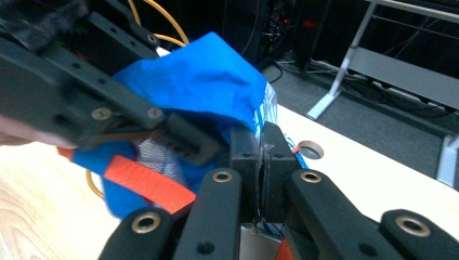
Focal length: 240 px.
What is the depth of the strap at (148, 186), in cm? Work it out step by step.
True size ≈ 1.4 cm
Edge pixels: (143, 197), (156, 172)
Size in pixels = √((156 − 143)² + (197 − 172)²) = 28 px
Distance = focal length × true size / size in pixels = 240 × 1.4 / 28 = 12.0 cm
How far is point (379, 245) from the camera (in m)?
0.045
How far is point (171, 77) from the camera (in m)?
0.100
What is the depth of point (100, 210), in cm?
31.3
